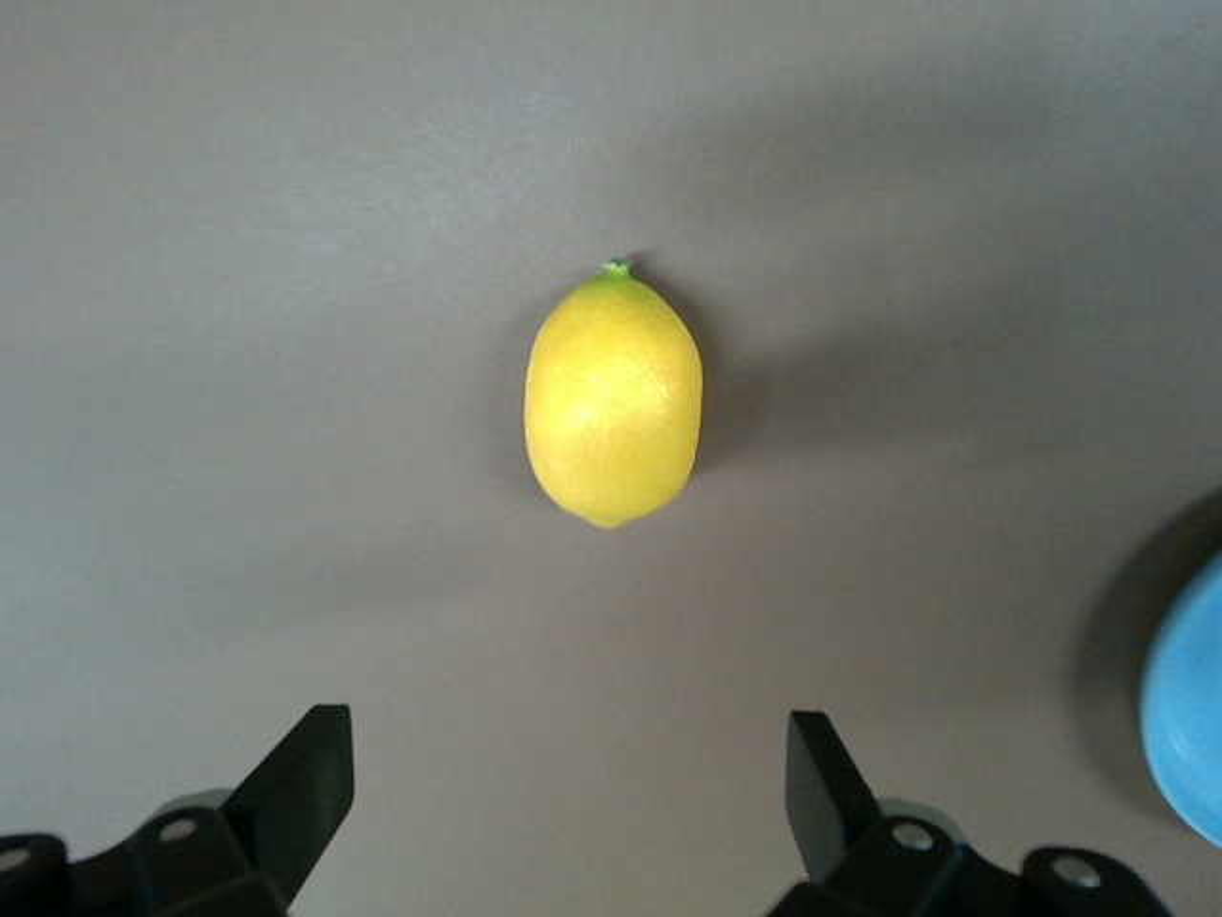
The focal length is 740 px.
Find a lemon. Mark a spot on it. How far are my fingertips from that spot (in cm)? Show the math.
Where the fingertips would meet: at (570, 746), depth ≈ 16.4 cm
Lemon: at (613, 398), depth ≈ 23.4 cm
Ahead = object depth - fingertip depth = 23.4 - 16.4 = 7.0 cm
Right of the fingertips ≈ 0.9 cm
Down from the fingertips ≈ -8.4 cm
Total distance = √(ahead² + right² + down²) = √(7.0² + 0.9² + (-8.4)²) = 11.0 cm
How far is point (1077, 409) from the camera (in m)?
0.281
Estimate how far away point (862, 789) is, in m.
0.119
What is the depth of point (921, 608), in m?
0.317
